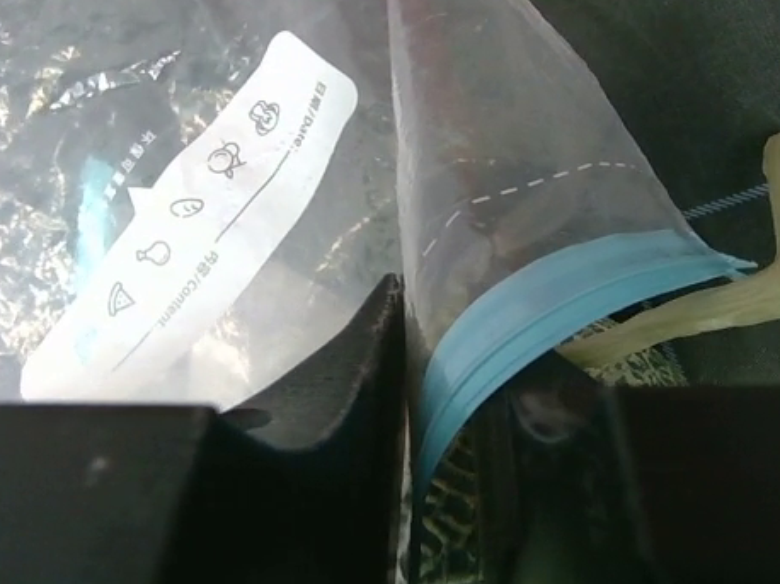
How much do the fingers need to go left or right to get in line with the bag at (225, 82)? 7.9 cm to the left
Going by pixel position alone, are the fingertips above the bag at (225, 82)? no
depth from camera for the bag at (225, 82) about 24.6 cm
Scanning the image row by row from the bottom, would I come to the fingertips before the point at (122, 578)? no
